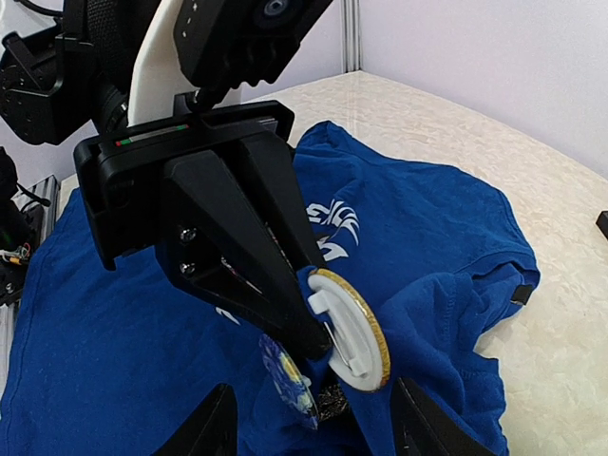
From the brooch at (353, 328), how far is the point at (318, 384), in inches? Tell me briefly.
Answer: The real-world distance between the brooch at (353, 328) and the point at (318, 384) is approximately 1.4 in.
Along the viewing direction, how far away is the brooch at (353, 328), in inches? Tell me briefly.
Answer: The distance from the camera to the brooch at (353, 328) is 3.4 in.
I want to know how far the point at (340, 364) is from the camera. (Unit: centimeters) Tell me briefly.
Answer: From the lens, the point at (340, 364) is about 9.6 cm away.
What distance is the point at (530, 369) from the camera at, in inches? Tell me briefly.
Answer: The camera is separated from the point at (530, 369) by 7.4 in.
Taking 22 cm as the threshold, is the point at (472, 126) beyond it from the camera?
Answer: Yes.
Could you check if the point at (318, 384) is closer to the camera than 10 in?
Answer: Yes.
